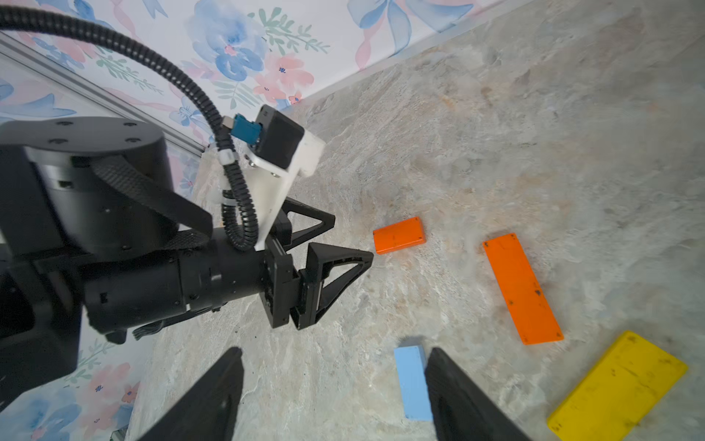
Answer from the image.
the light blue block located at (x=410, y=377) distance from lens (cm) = 25.3
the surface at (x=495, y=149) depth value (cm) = 28.2
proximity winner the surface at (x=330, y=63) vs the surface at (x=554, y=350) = surface at (x=554, y=350)
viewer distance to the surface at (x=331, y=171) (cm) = 41.8
